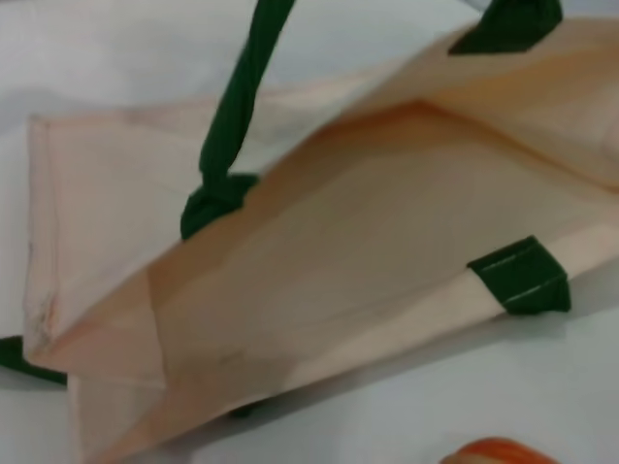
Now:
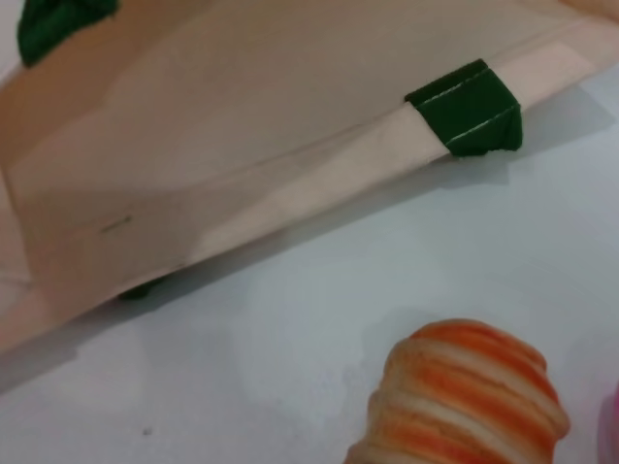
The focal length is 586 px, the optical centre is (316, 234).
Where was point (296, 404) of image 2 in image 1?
out of view
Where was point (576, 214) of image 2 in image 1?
out of view
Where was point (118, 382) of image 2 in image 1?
out of view
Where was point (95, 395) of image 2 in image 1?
out of view
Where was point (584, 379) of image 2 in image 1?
out of view
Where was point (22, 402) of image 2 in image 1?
out of view
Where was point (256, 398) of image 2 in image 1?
out of view
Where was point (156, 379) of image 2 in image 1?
out of view
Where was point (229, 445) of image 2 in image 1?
out of view
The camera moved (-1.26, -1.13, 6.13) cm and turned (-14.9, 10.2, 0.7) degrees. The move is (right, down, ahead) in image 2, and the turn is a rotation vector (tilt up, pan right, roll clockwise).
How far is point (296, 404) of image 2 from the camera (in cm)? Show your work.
Same point in image 1: out of view, so can't triangulate
Depth ≈ 26.8 cm
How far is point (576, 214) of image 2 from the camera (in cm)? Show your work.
Same point in image 1: out of view, so can't triangulate
Depth ≈ 29.4 cm
